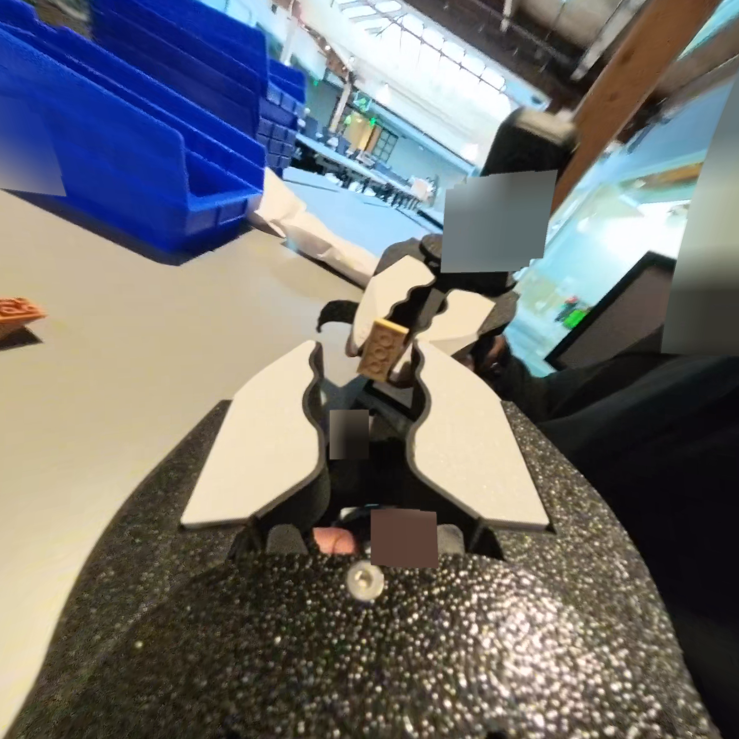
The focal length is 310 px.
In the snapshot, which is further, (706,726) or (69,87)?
(69,87)

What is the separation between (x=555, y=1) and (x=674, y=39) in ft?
14.865

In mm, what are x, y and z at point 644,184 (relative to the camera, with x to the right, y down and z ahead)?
(3707, -2496, 4185)

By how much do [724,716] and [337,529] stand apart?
15.9 centimetres

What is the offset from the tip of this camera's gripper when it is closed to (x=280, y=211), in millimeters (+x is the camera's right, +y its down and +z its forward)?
(-139, -236, 342)

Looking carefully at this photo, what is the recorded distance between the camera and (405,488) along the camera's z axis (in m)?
0.205

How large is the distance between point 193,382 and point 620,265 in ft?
13.018

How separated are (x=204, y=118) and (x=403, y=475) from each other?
0.488 meters

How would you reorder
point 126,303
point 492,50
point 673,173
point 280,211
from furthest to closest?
point 492,50 → point 673,173 → point 280,211 → point 126,303

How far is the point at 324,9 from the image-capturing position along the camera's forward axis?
16.024ft

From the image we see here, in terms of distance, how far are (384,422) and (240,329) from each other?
0.477ft

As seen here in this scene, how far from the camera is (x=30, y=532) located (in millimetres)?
113

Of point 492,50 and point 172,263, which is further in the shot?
point 492,50

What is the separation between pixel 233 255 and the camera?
1.185 feet

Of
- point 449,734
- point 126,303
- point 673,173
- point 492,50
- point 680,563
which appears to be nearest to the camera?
point 449,734

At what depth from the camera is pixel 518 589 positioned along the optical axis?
0.048 metres

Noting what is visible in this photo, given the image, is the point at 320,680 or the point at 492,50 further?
the point at 492,50

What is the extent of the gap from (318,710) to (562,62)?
6760mm

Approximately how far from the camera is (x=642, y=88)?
3.725 ft

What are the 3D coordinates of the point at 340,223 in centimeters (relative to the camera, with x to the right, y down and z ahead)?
(-8.2, -41.2, 87.3)

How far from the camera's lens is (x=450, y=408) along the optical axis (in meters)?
0.089

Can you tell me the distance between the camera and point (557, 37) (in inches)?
169.07

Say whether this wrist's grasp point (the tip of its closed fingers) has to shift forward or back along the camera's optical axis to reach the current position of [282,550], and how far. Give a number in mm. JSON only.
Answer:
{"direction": "back", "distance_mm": 87}

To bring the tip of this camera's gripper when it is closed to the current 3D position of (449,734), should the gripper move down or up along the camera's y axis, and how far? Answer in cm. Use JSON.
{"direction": "down", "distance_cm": 5.3}

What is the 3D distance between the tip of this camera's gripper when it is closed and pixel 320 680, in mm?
115

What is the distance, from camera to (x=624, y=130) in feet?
14.996

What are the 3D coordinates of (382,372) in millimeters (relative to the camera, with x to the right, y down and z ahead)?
(6, 1, 154)
